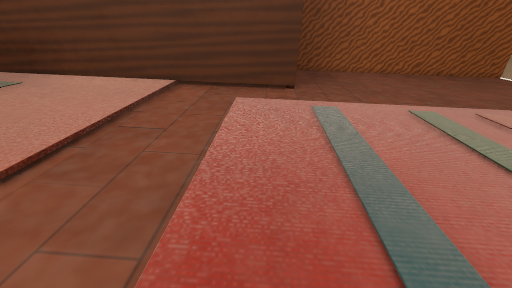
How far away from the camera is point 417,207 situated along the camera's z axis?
1.299 feet

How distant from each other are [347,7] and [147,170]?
1859 mm

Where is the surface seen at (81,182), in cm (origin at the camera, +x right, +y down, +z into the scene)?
(-34.8, 7.7, 47.1)

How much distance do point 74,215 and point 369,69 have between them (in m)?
2.083

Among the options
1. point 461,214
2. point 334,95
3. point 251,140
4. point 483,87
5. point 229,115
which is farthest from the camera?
point 483,87

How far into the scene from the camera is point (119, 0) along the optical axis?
1145 mm

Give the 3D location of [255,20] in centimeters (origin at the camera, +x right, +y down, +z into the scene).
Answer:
(-0.2, -60.0, 114.6)

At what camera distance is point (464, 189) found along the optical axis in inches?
18.15

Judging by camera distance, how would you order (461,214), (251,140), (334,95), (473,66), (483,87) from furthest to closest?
1. (473,66)
2. (483,87)
3. (334,95)
4. (251,140)
5. (461,214)

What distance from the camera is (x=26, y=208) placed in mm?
400

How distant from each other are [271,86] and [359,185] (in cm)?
98.0

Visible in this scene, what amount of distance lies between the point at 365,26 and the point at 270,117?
4.871 ft

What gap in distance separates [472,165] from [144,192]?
723 mm

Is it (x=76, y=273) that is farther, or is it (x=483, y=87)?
(x=483, y=87)

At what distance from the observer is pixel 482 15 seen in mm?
1710

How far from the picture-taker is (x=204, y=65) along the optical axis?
1253 mm

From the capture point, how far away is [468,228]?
0.367 meters

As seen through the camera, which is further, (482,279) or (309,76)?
(309,76)

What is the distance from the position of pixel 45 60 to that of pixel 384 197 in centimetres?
172.5

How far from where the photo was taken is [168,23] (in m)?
1.176

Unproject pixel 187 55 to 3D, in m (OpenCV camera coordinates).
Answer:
(-0.359, -0.463, 1.236)

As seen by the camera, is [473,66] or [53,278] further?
[473,66]

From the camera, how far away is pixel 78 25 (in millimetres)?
1205
